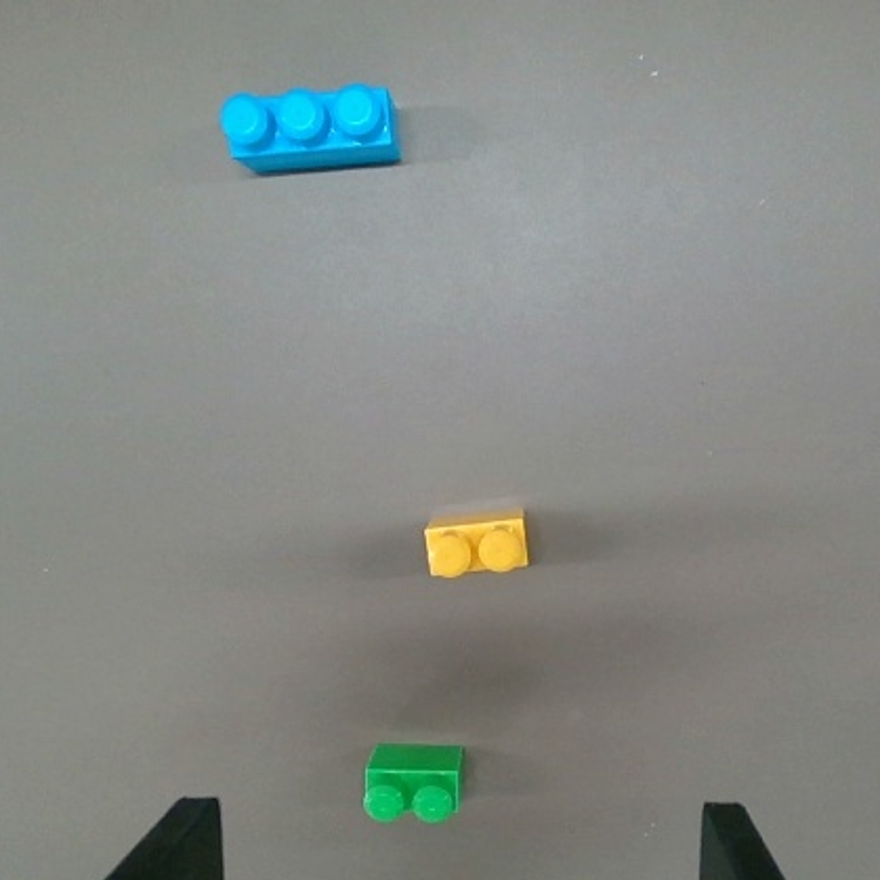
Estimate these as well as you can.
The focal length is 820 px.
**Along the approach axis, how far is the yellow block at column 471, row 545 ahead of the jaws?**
35.7 cm

